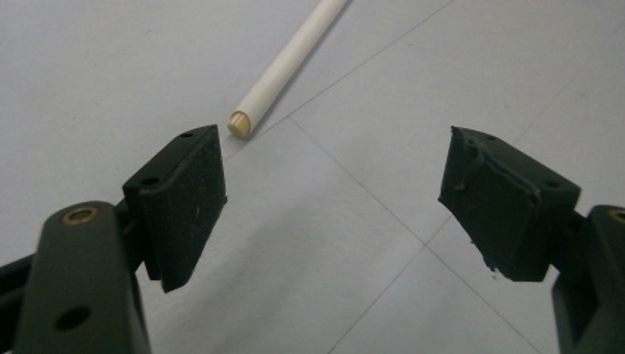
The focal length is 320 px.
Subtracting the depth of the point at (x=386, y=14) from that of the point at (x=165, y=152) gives -0.12 m.
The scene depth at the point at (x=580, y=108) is 0.18 m.
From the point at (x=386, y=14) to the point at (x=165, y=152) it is 0.18 m.
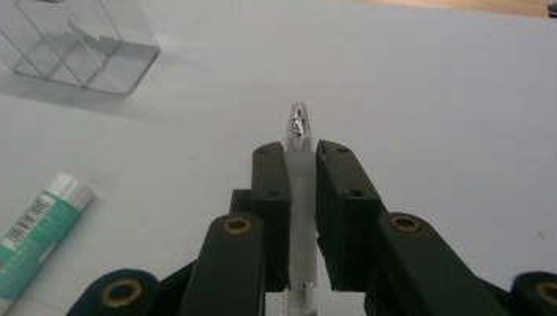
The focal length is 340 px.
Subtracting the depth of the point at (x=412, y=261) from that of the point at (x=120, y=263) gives 0.14 m.
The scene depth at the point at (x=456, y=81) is 0.25 m.
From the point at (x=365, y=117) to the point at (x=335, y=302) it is 0.12 m.
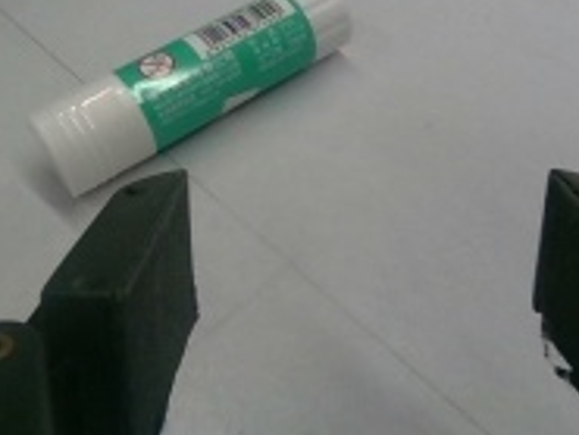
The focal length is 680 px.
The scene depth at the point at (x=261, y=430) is 0.15 m.
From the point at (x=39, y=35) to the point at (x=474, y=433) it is 0.19 m.
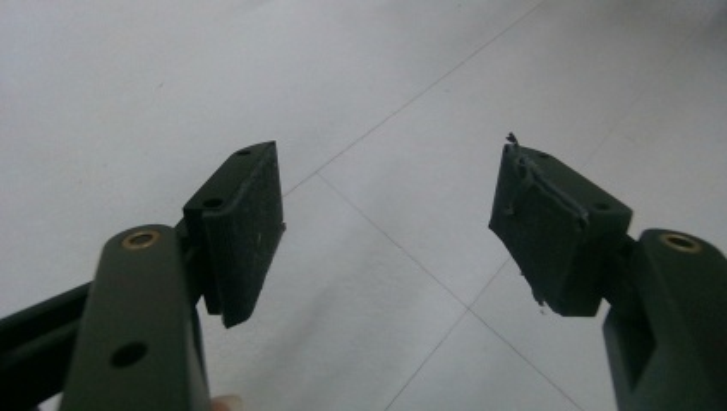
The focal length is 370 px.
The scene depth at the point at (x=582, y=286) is 0.08 m.
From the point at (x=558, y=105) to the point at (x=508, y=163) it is 0.15 m.
